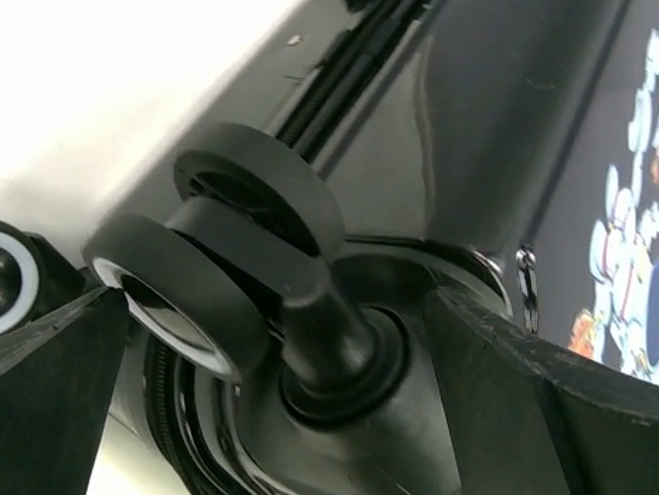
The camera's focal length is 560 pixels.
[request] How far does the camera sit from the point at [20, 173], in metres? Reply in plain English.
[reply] The range from the camera to the point at [20, 173] is 0.284 metres.
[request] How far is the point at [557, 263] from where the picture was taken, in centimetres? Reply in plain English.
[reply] In this image, the depth of the point at [557, 263] is roughly 23.4 centimetres.
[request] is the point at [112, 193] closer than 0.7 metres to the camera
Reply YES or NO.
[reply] YES.
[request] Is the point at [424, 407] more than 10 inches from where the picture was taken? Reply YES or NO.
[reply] NO.
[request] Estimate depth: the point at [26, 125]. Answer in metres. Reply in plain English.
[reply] The point at [26, 125] lies at roughly 0.284 metres from the camera.
